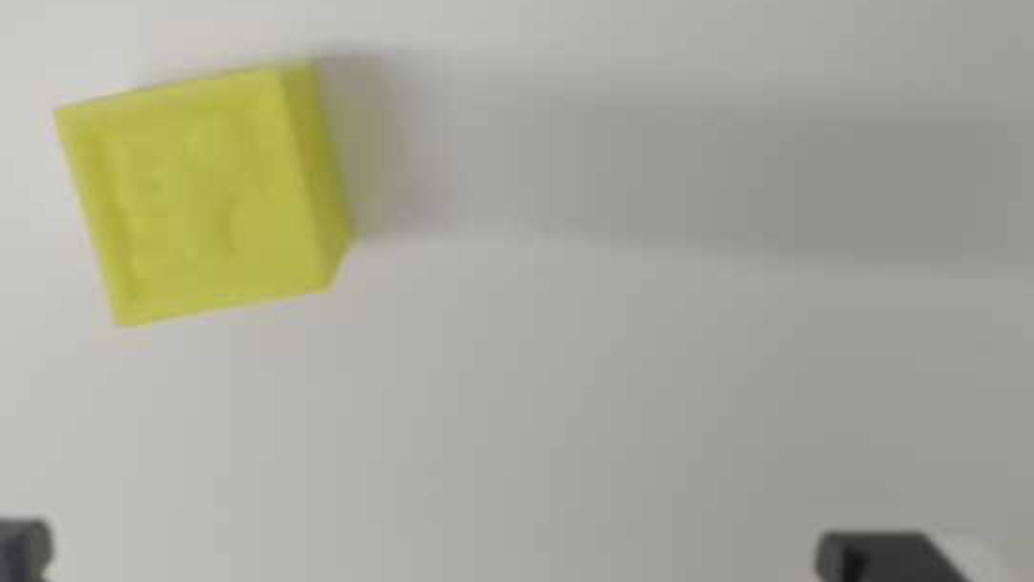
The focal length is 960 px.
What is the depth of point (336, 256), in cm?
25.3
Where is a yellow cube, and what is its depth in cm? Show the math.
Position in the image: (205, 178)
Edges: (85, 218), (334, 168)
Size in pixels = sqrt((334 - 85)^2 + (218 - 168)^2) = 254 px
Actual size ≈ 6.5 cm
Distance = focal length * actual size / size in pixels = 960 * 6.5 / 254 = 24.6 cm
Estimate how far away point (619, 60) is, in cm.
27.0
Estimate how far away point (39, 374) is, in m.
0.299
